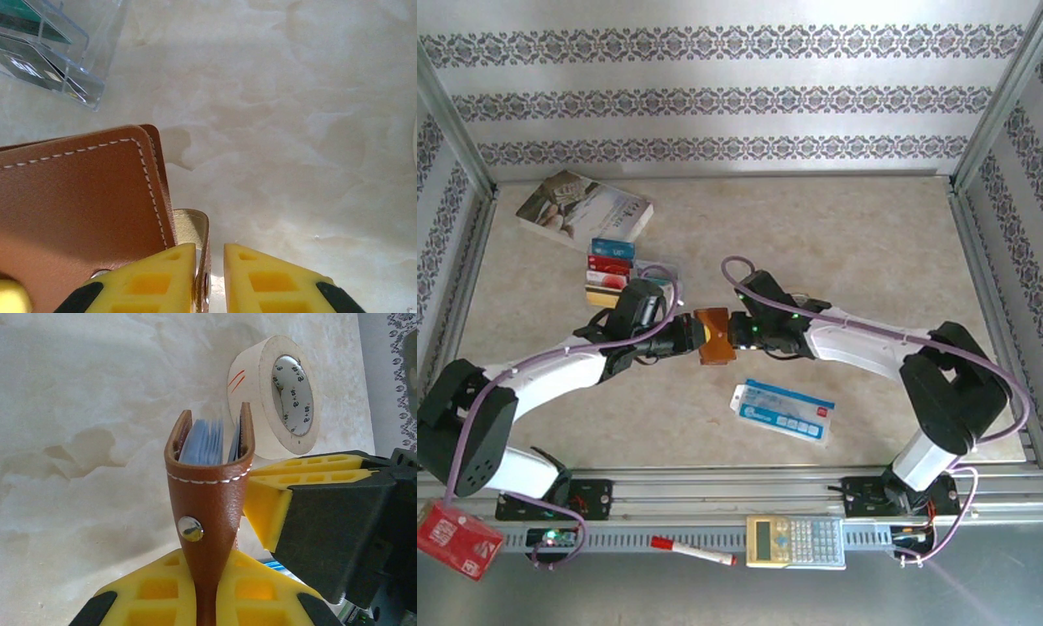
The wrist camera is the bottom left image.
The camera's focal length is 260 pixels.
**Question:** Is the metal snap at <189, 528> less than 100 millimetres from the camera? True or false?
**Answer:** true

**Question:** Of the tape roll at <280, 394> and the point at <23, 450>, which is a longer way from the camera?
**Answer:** the tape roll at <280, 394>

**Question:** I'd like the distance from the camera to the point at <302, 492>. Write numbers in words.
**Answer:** one hundred seven millimetres

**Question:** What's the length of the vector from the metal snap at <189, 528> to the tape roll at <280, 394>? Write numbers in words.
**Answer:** two hundred seventy-four millimetres

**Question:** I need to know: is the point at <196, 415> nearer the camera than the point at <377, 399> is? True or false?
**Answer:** true

